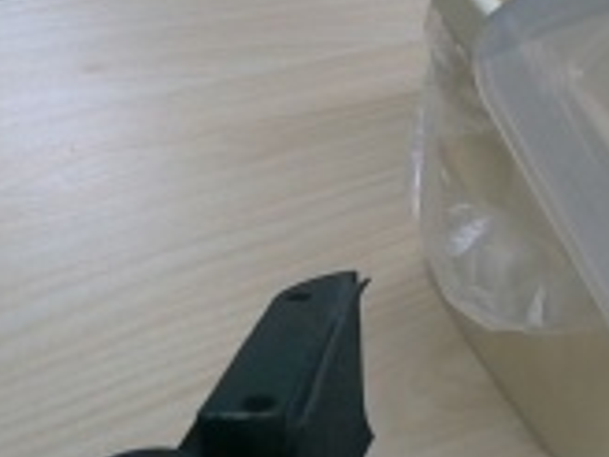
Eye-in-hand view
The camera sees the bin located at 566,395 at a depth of 277 mm.
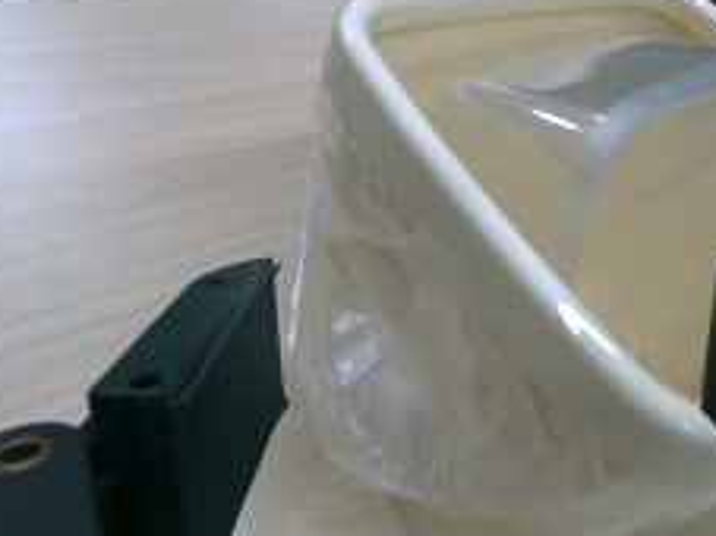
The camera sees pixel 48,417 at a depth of 263 mm.
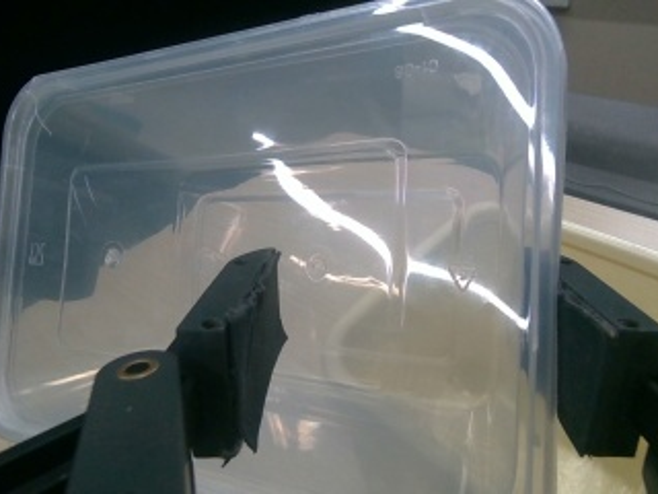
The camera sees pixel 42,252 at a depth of 172 mm.
